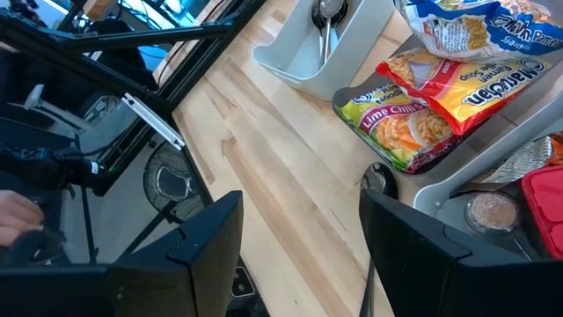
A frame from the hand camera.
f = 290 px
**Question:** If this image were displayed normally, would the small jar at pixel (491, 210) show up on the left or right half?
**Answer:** right

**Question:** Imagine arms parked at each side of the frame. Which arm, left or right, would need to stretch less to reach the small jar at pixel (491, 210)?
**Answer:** right

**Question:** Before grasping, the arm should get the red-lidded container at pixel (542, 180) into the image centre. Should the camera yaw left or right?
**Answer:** right

